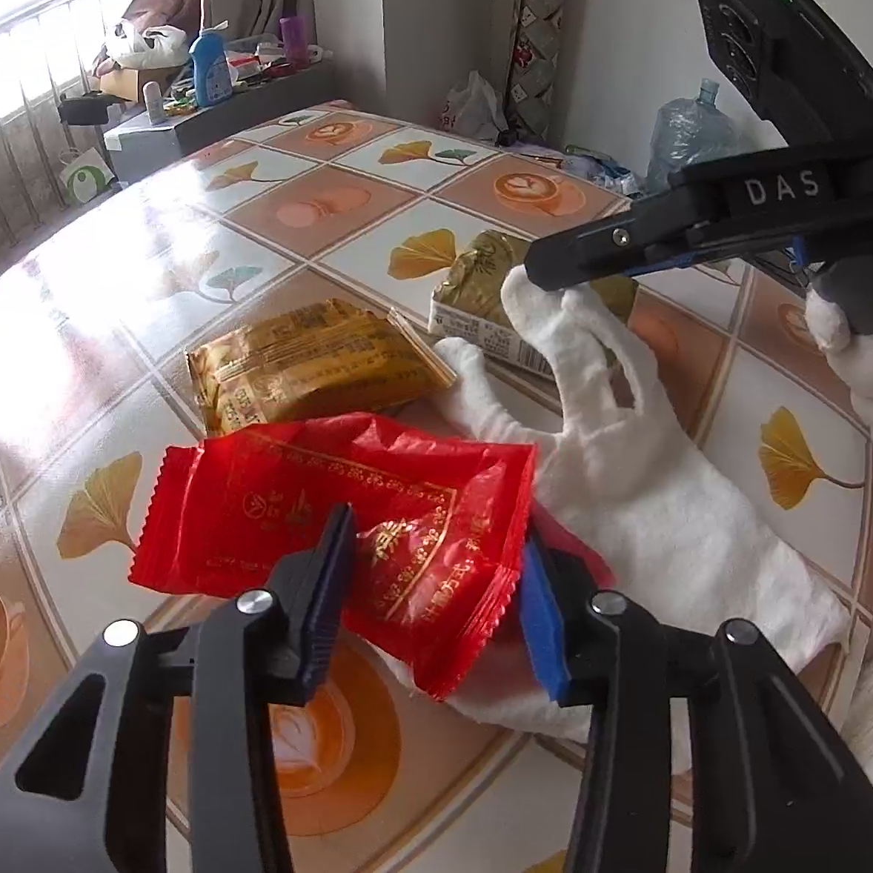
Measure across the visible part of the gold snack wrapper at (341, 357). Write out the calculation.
Actual size: about 8.4 cm
Endpoints: (198, 394), (420, 338)
Apparent size = sqrt((420 - 198)^2 + (394 - 338)^2) = 229 px
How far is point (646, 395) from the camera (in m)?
0.14
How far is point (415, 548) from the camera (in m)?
0.10
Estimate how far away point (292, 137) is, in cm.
34.7
